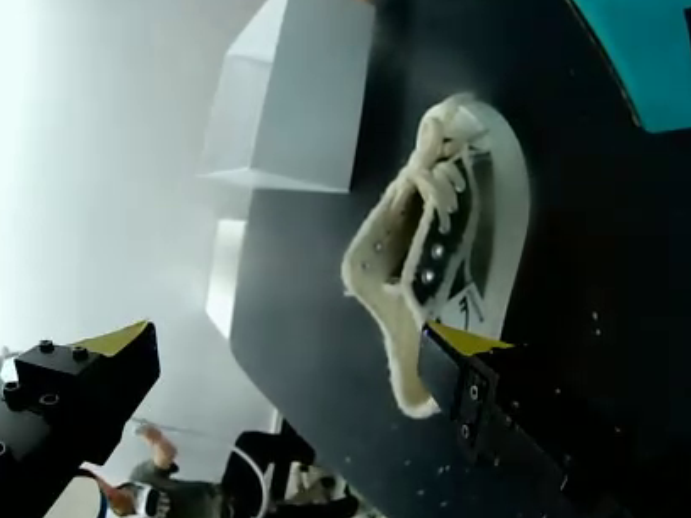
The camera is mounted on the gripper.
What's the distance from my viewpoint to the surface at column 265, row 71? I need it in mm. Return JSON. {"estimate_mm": 714}
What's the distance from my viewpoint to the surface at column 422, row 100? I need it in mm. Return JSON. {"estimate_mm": 364}
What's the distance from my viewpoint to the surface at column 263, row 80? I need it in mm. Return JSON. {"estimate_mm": 716}
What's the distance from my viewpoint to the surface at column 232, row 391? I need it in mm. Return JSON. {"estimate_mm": 1720}
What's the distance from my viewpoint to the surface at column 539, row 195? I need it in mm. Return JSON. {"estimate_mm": 248}
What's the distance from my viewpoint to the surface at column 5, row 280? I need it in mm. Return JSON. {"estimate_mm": 1067}
